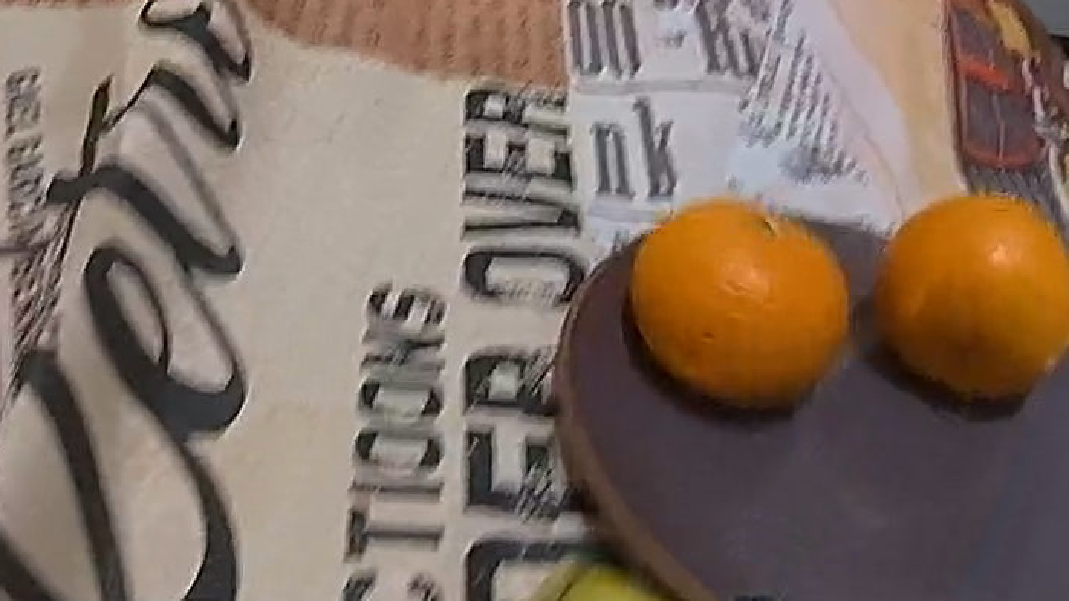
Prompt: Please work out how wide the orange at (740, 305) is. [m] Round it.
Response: 0.06 metres.

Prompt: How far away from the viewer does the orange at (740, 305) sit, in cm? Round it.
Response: 24 centimetres.

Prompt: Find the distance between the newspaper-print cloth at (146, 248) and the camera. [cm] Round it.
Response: 26 centimetres.

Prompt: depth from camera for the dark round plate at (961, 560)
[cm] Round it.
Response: 24 centimetres.

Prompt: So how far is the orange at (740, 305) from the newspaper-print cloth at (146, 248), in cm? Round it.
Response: 17 centimetres.

